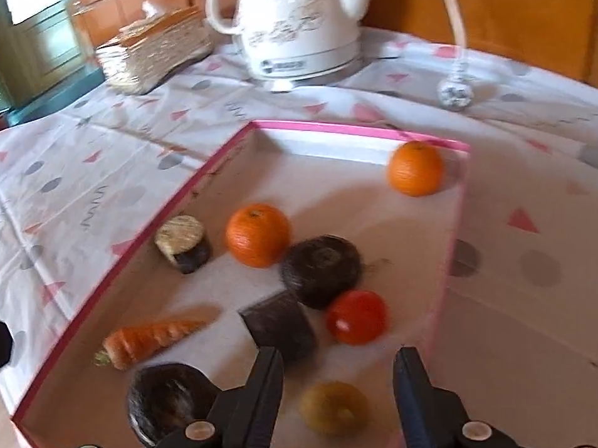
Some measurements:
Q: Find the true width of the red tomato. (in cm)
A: Approximately 3.0 centimeters.
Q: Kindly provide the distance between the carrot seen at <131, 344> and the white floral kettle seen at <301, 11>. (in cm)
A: Roughly 37.2 centimeters in a straight line.
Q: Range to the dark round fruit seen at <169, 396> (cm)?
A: 15.4 centimeters or so.
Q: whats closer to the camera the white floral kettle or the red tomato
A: Closer: the red tomato
